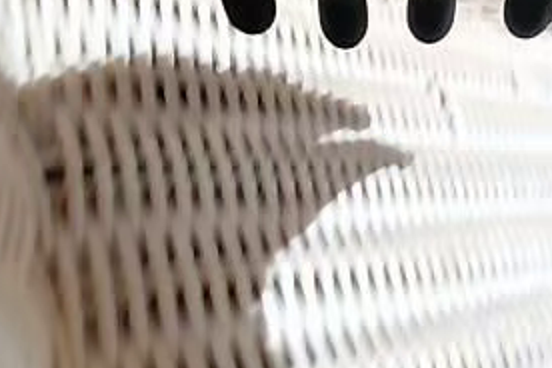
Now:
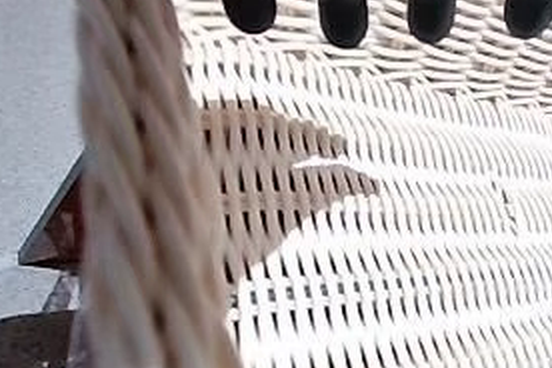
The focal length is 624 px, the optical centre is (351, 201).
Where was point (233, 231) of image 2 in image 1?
[91, 99]
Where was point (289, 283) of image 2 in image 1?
[165, 158]
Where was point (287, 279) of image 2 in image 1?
[163, 153]
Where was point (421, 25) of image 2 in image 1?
on the gripper
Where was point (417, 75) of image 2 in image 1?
out of view
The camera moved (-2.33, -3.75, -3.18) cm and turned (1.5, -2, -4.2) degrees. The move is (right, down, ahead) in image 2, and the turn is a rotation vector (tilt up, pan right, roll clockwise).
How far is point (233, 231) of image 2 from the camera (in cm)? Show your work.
Match in image 1: (91, 99)
Lens distortion: small
Without the rotation = (91, 99) rotated by (-1.5, 2, 4.2) degrees = (125, 99)
Parallax in y = 99 - 231 = -132 px
Pixels from centre = 99 - 201 = -102 px
Depth = (focal length * move down - pixels from centre * move ahead) / parallax = (624 * (-3.75) - (-102) * (-3.18)) / (-132) = (-2340 - 324.36) / (-132) = -2664.36 / (-132) = 20.2 cm
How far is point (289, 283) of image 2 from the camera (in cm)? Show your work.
Match in image 1: (165, 158)
Lens distortion: small
Without the rotation = (165, 158) rotated by (-1.5, 2, 4.2) degrees = (192, 162)
Parallax in y = 162 - 283 = -121 px
Pixels from centre = 162 - 201 = -39 px
Depth = (focal length * move down - pixels from centre * move ahead) / parallax = (624 * (-3.75) - (-39) * (-3.18)) / (-121) = (-2340 - 124.02) / (-121) = -2464.02 / (-121) = 20.4 cm
